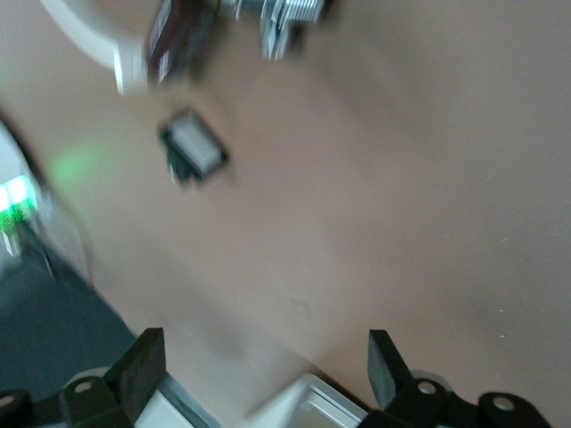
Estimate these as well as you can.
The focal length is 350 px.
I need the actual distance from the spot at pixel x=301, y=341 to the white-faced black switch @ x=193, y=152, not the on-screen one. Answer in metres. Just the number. 0.242
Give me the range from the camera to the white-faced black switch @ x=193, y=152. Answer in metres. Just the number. 0.261
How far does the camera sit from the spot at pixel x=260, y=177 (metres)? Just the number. 0.275
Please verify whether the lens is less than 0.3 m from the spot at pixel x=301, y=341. No.
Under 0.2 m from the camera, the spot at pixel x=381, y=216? No.
